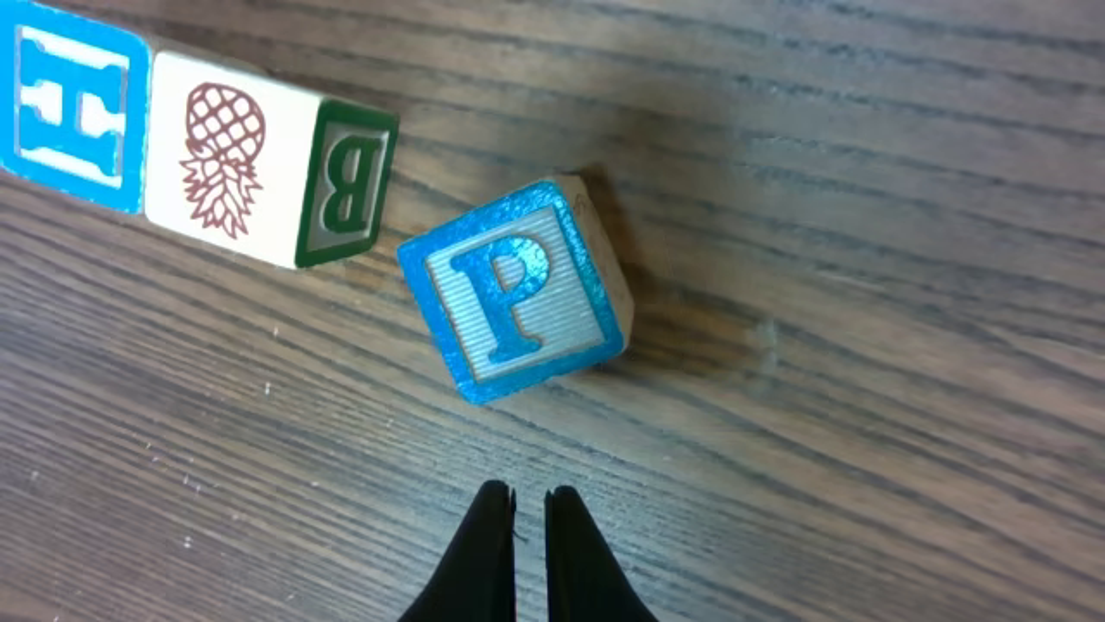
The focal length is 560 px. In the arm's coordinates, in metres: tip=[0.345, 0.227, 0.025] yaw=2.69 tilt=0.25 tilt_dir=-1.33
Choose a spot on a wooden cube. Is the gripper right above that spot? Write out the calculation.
Wooden cube: pixel (270, 154)
Where the gripper would land: (570, 431)
Error right in the image ≈ -0.047 m
Error up in the image ≈ 0.058 m
Image right, in the arm's axes = (cos(yaw), sin(yaw)) = (cos(2.69), sin(2.69)) = (-0.900, 0.436)
Image up, in the arm's axes = (-sin(yaw), cos(yaw)) = (-0.436, -0.900)
Move = error right × image right + error up × image up = -0.047 × (-0.900, 0.436) + 0.058 × (-0.436, -0.900) = (0.017, -0.073) m
Target = tip + move = (0.345, 0.227) + (0.017, -0.073) = (0.362, 0.154) m
Distance to move = √(0.017² + (-0.073)²) = 0.075 m
Lined up (within 0.02 m)? 0.075 ≥ 0.02, so no
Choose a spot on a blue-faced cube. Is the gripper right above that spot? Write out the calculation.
Blue-faced cube: pixel (515, 279)
Where the gripper would land: (570, 431)
Error right in the image ≈ -0.006 m
Error up in the image ≈ 0.039 m
Image right, in the arm's axes = (cos(yaw), sin(yaw)) = (cos(2.69), sin(2.69)) = (-0.900, 0.436)
Image up, in the arm's axes = (-sin(yaw), cos(yaw)) = (-0.436, -0.900)
Move = error right × image right + error up × image up = -0.006 × (-0.900, 0.436) + 0.039 × (-0.436, -0.900) = (-0.012, -0.038) m
Target = tip + move = (0.345, 0.227) + (-0.012, -0.038) = (0.333, 0.189) m
Distance to move = √((-0.012)² + (-0.038)²) = 0.040 m
Lined up (within 0.02 m)? 0.040 ≥ 0.02, so no
